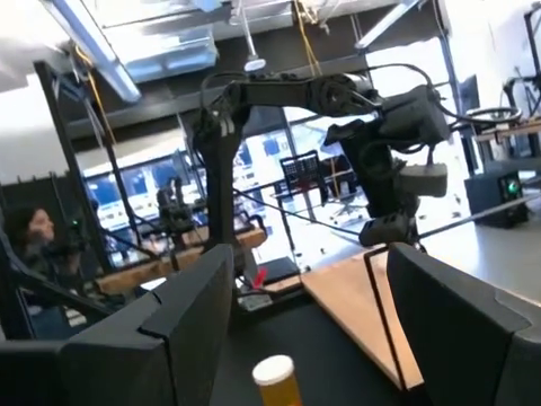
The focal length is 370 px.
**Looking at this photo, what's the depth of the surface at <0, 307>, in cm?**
65.5 cm

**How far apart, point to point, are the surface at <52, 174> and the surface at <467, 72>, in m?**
4.415 m

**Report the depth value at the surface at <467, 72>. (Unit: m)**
3.733 m

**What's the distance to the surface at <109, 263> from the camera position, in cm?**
194.4 cm

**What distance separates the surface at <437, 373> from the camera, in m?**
0.079 m

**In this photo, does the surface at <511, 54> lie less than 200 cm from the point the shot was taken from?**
No

